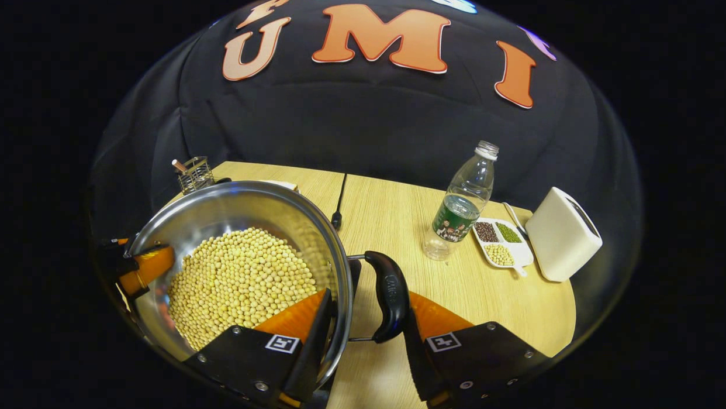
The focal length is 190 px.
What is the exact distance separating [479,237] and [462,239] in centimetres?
11.5

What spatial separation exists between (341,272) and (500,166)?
0.62 m

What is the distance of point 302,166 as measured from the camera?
585 millimetres

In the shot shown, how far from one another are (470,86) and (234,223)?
2.039 ft

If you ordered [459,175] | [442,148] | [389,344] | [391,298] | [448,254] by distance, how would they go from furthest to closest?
1. [442,148]
2. [448,254]
3. [459,175]
4. [389,344]
5. [391,298]

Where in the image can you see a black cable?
(338, 200)

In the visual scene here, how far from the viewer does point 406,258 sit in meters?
0.28

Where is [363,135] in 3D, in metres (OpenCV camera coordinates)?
(0.003, -0.226, 0.506)

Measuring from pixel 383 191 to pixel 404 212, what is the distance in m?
0.09

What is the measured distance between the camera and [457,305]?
0.21 metres

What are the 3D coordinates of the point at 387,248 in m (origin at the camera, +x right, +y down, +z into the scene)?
(0.040, 0.082, 0.294)

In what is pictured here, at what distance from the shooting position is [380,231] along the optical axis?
0.33 meters

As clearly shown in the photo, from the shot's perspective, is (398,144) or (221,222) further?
(398,144)

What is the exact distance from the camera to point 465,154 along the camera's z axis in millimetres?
487

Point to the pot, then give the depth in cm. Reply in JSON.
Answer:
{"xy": [237, 200], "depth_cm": 17.5}

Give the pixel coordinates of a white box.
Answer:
[561, 232]

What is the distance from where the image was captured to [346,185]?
17.29 inches

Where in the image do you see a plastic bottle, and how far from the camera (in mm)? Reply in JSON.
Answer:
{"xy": [464, 200], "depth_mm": 224}

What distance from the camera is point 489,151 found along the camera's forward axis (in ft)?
0.62

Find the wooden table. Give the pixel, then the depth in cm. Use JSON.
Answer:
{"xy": [394, 230], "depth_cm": 33.6}

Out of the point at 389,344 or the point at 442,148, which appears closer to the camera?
the point at 389,344

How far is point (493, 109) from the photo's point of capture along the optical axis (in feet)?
1.23
